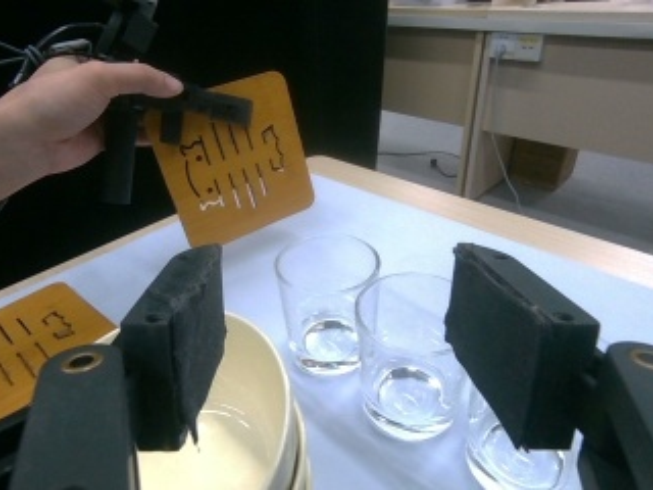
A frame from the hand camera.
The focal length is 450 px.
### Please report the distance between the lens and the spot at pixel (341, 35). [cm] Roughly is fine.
150 cm

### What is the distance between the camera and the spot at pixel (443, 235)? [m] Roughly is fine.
0.49 m

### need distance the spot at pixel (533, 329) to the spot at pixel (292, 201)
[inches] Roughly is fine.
16 in

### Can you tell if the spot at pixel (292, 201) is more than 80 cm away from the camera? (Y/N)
N

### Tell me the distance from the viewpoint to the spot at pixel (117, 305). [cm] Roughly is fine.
41 cm

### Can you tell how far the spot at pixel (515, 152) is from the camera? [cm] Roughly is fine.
207 cm

